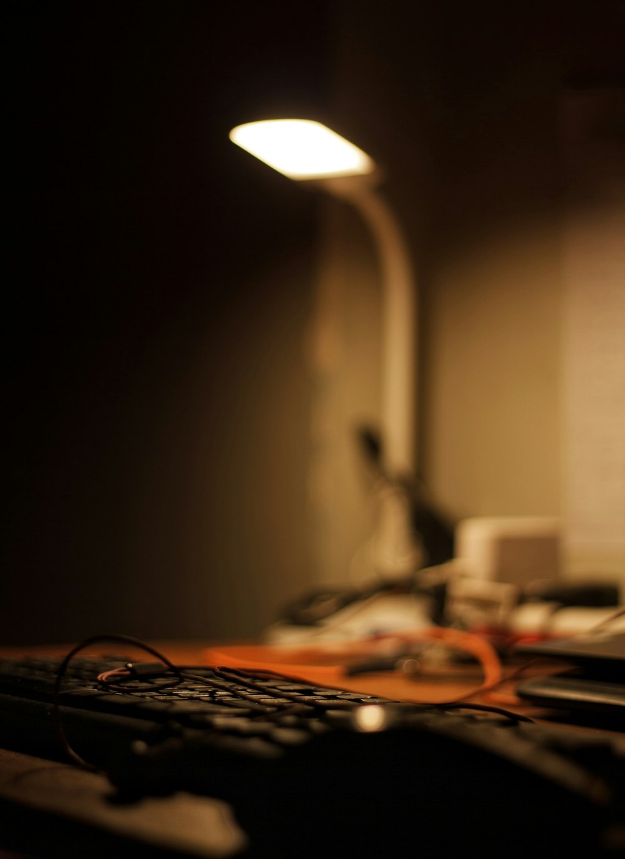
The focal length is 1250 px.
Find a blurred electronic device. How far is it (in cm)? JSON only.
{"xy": [508, 548], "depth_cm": 94.5}
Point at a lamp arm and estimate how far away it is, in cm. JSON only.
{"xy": [392, 326], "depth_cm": 111.5}
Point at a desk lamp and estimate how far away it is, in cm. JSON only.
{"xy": [399, 298], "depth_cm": 110.9}
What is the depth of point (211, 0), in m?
1.094
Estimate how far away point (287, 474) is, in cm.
114.6
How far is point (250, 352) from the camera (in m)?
1.113
